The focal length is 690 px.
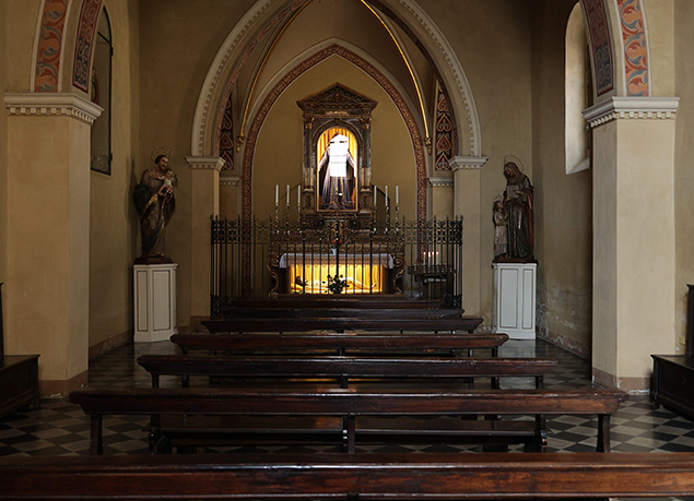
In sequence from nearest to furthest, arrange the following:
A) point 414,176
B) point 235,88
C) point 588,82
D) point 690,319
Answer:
point 690,319, point 588,82, point 235,88, point 414,176

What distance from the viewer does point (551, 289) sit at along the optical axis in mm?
10889

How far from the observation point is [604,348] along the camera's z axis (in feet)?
24.4

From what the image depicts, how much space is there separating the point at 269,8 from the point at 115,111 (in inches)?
131

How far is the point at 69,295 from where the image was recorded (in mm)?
6653

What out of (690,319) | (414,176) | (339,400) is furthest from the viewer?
(414,176)

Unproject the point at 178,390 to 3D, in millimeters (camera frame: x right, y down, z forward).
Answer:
(-918, 761, 3715)

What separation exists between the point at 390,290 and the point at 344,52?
20.7 feet

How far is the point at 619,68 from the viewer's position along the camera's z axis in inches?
281

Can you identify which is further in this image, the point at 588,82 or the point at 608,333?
the point at 588,82

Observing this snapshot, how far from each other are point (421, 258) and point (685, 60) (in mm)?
8062

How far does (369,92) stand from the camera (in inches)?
761

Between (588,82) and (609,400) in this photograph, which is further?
(588,82)

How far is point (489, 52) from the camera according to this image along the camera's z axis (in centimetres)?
1168

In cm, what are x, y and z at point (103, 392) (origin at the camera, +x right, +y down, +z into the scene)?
(-127, 74, 354)

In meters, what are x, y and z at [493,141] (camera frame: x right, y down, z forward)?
(2.47, -1.85, 11.70)

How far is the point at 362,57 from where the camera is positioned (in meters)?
17.7

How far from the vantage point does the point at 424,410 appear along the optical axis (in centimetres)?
365

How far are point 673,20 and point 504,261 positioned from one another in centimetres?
487

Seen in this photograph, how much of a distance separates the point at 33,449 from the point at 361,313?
4.47m

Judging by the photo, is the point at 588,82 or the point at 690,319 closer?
the point at 690,319

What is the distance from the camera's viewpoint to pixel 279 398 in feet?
11.9

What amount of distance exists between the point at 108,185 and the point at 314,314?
356 cm
